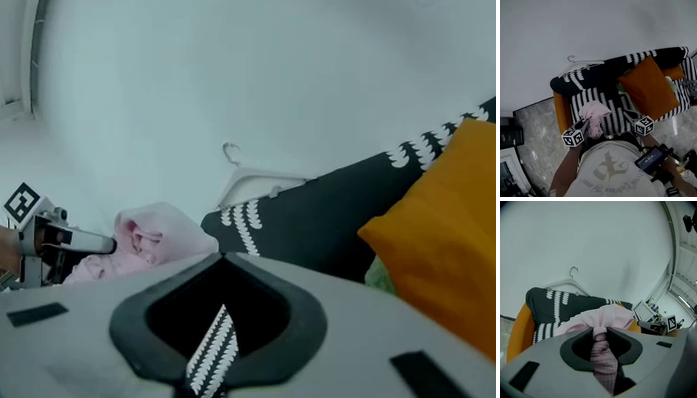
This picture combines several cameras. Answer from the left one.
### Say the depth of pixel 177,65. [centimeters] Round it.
roughly 45 cm

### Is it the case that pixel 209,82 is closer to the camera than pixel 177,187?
yes

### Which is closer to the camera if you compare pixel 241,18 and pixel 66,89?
pixel 241,18

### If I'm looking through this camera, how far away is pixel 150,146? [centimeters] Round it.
roughly 68 cm

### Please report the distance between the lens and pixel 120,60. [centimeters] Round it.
roughly 49 cm

